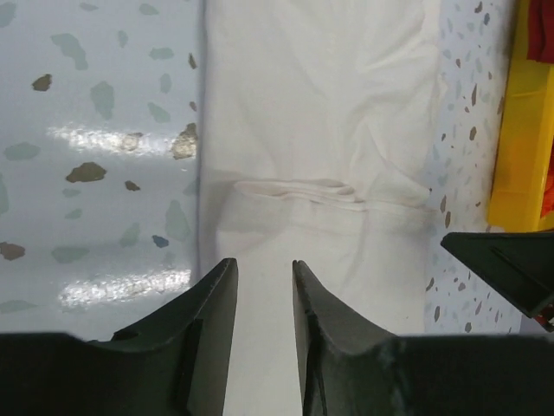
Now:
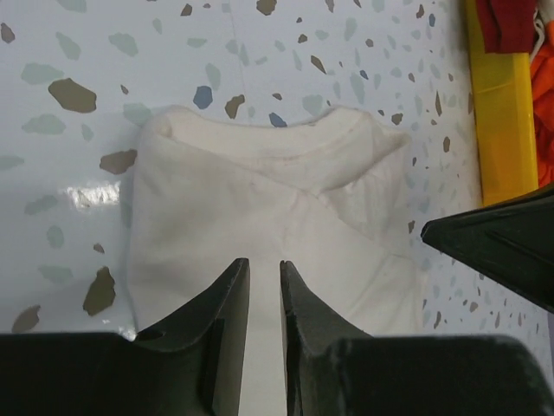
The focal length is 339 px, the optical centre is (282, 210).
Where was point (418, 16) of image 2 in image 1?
[476, 11]
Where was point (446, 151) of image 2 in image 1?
[471, 139]
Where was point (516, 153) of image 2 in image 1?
[531, 156]
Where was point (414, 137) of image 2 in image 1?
[447, 116]
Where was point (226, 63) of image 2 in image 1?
out of view
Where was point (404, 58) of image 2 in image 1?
[456, 44]
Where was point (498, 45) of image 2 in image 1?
[539, 54]
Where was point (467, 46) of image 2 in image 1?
[510, 53]
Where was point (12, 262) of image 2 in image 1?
[130, 90]
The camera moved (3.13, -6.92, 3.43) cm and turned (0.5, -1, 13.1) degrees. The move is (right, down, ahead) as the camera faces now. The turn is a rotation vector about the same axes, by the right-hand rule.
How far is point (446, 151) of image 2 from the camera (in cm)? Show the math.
Match in image 1: (471, 139)
Lens distortion: small
With the camera's turn undone = (471, 139) rotated by (-0.5, 1, -13.1) degrees = (457, 99)
Parallax in y = 99 - 151 = -52 px
Pixels from centre = 99 - 210 = -111 px
Depth = (focal length × move down - pixels from centre × move ahead) / parallax = (339 × (-6.92) - (-111) × 3.43) / (-52) = (-2345.88 - (-380.73)) / (-52) = -1965.15 / (-52) = 37.8 cm
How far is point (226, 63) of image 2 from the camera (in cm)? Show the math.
Match in image 1: out of view, so can't triangulate
Depth ≈ 22.0 cm
